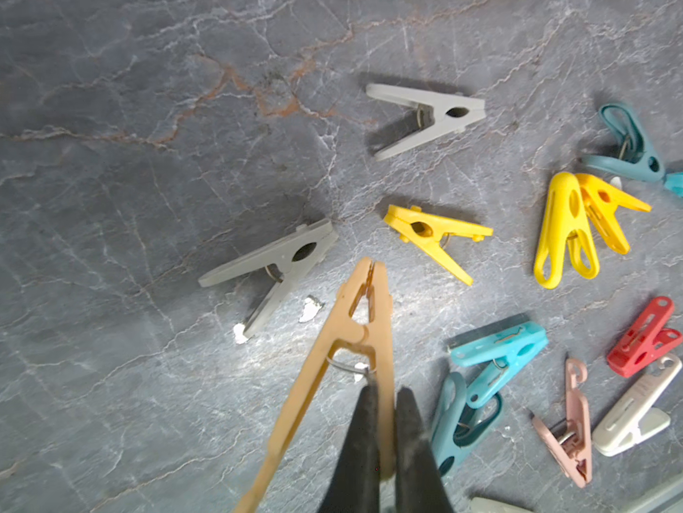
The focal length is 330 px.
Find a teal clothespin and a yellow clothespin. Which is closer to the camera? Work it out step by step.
Teal clothespin: pixel (638, 163), depth ≈ 18.1 cm
Yellow clothespin: pixel (421, 227), depth ≈ 15.9 cm
Compare the depths: 15.9 < 18.1
Closer: yellow clothespin
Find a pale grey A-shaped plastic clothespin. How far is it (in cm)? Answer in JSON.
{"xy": [444, 112], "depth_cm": 14.5}
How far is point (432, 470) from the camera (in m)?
0.06
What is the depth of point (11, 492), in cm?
12.4
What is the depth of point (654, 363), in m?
0.23
